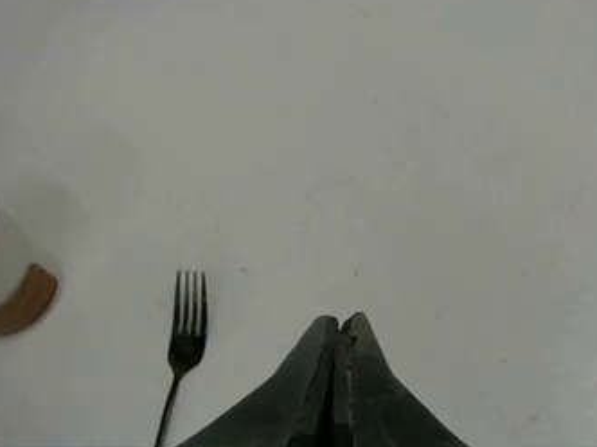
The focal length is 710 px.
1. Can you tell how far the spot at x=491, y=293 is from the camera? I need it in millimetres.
394 mm
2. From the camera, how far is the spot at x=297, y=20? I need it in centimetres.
53 cm
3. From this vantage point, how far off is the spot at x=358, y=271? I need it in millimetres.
426 mm
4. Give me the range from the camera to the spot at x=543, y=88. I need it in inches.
18 in
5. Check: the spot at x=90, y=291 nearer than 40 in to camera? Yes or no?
Yes
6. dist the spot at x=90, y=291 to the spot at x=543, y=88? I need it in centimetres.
32 cm
